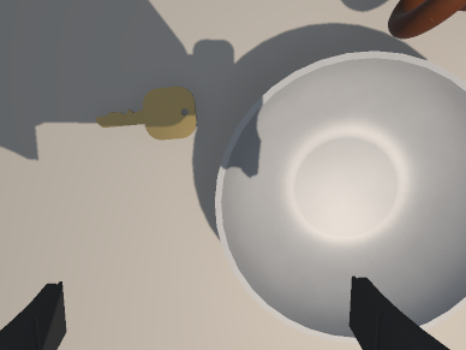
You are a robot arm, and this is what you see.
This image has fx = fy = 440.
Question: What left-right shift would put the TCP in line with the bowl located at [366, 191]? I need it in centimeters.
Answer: right by 8.6cm

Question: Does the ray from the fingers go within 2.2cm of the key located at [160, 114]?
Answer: no

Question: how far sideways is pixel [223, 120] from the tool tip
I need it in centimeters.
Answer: right by 0.9cm

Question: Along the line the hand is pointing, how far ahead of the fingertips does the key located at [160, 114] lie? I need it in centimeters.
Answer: 11.0cm

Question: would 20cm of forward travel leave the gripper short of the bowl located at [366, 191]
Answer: no

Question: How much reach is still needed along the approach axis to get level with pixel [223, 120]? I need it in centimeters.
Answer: 11.1cm

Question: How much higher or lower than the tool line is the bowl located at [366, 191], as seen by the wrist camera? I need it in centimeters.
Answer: up by 0.8cm

